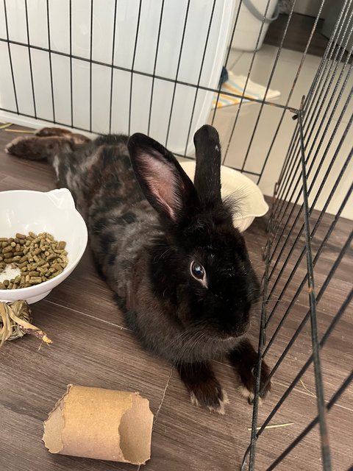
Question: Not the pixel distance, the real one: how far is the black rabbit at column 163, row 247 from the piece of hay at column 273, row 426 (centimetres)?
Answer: The distance is about 20.0 centimetres.

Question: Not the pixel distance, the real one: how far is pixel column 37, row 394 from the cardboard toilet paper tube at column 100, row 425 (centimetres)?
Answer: The distance is about 9.6 centimetres.

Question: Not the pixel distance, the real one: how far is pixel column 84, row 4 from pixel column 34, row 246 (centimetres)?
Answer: The distance is about 37.2 centimetres.

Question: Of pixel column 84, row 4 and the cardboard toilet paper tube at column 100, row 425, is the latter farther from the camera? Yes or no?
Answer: no

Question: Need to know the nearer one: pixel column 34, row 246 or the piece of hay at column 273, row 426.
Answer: The piece of hay at column 273, row 426 is the nearer one.

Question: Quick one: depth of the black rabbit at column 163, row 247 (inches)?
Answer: About 22.7 inches.

